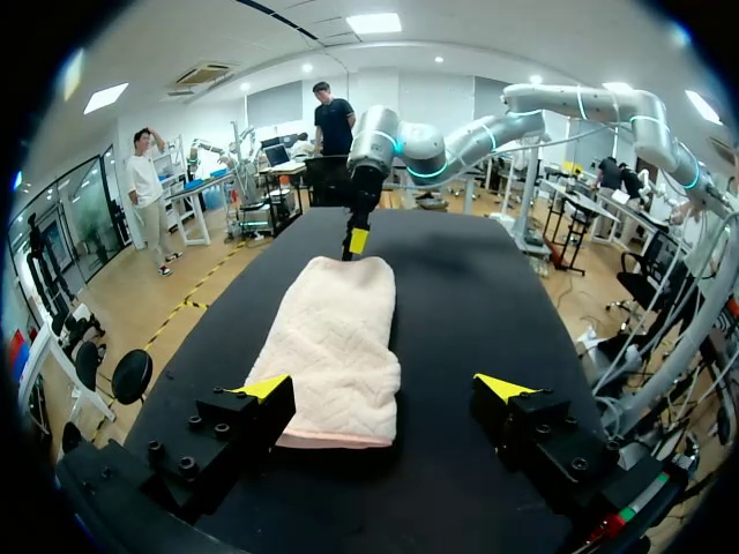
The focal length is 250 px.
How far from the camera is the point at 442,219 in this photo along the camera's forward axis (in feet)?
2.422

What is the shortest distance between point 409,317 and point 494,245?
37.7cm

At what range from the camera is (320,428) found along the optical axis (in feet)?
0.642

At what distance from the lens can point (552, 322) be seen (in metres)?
0.366

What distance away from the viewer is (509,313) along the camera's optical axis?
39.2 centimetres

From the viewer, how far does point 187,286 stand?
1711 millimetres

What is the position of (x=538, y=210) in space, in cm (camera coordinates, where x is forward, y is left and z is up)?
(305.8, -243.6, 116.7)

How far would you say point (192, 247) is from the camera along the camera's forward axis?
2.334 metres

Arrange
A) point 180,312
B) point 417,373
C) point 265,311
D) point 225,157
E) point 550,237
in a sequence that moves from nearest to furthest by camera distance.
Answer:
point 417,373 → point 265,311 → point 180,312 → point 225,157 → point 550,237

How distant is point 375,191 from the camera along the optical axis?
44.8cm

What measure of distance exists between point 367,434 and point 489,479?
0.478 feet

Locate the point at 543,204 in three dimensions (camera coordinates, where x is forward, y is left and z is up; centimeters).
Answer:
(336.7, -281.4, 140.9)

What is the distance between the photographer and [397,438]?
234 mm

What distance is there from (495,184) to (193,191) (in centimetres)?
434.0

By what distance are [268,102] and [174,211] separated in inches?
128.34

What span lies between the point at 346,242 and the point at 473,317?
11.23 inches

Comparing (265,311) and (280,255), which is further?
(280,255)

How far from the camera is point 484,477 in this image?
0.183 meters

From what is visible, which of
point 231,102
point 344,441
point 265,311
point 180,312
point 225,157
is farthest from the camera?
point 231,102

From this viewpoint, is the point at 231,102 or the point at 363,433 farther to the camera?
the point at 231,102

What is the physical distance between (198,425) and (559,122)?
5.693m

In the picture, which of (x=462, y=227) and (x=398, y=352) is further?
(x=462, y=227)

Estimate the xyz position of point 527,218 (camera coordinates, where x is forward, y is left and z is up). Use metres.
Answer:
(2.032, -1.448, 0.668)
